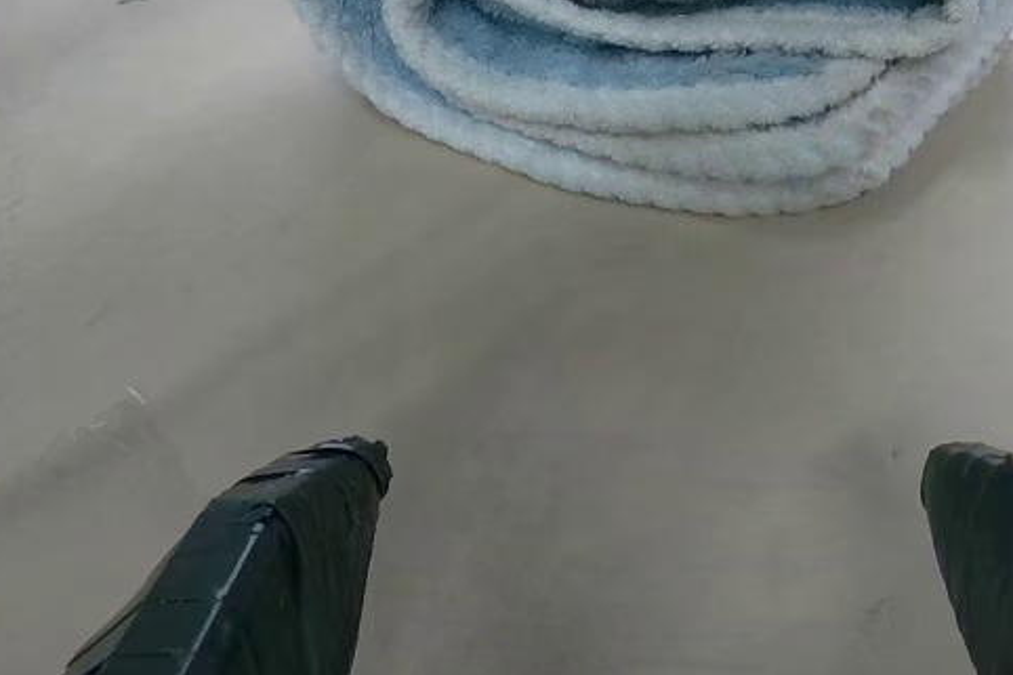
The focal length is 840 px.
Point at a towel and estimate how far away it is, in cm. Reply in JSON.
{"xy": [719, 51], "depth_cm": 15.2}
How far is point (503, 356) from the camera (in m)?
0.143
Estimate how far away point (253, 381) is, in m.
0.141
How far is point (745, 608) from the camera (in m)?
0.112
